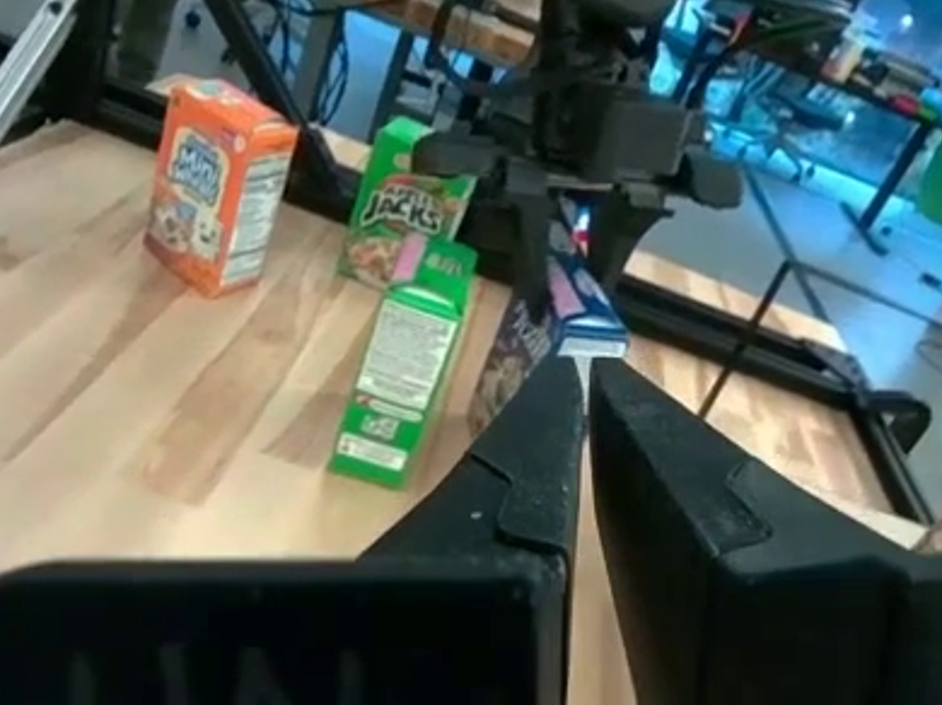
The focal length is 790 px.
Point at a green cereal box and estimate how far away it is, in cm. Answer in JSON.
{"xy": [419, 322], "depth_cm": 38.1}
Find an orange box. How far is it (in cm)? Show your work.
Position in the image: (225, 148)
Edge pixels: (200, 289), (238, 90)
Apparent span = sqrt((238 - 200)**2 + (289 - 90)**2) = 203 px
True span ~ 13.2 cm
Distance from the camera = focal length * true span / apparent span = 790 * 13.2 / 203 = 51.4 cm
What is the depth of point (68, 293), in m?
0.47
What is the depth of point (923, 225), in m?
4.50
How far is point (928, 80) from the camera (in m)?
4.29
